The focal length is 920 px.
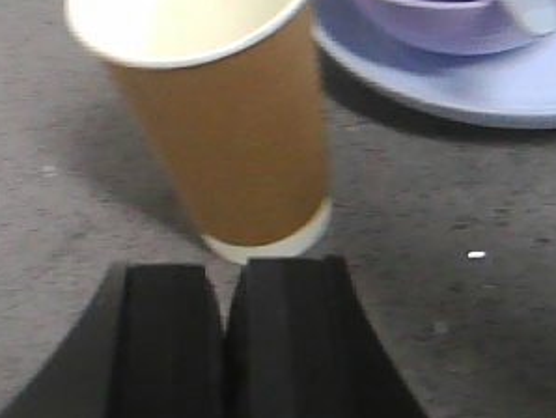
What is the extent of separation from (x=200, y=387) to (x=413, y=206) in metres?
0.312

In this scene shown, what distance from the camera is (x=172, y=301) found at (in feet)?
0.347

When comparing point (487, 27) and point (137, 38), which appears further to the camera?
point (487, 27)

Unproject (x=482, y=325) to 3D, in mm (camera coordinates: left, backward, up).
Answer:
(-76, -360, -43)

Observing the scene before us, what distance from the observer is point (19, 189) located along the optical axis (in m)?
0.450

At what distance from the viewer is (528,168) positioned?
0.401 meters

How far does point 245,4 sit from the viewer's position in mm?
358

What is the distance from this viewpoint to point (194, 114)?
1.038 feet

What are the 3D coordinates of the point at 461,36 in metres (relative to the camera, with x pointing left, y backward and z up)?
(-0.078, -0.394, 0.073)

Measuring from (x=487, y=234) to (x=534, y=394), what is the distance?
0.228ft

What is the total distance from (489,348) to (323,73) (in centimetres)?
16.5

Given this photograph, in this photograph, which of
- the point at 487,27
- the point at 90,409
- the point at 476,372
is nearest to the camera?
the point at 90,409

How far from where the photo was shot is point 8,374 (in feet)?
1.261

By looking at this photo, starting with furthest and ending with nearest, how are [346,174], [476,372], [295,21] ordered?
[346,174], [476,372], [295,21]

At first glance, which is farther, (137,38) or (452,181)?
(452,181)

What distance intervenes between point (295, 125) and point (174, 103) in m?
0.051

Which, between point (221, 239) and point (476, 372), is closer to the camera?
point (476, 372)

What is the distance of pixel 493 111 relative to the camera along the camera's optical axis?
15.16 inches

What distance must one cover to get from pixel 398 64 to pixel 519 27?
0.083m

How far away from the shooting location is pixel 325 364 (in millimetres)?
95

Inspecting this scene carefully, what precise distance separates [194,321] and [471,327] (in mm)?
272

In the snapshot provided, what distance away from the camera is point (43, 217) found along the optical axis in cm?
43.5

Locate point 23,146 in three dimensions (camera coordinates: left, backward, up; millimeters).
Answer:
(131, -470, 32)
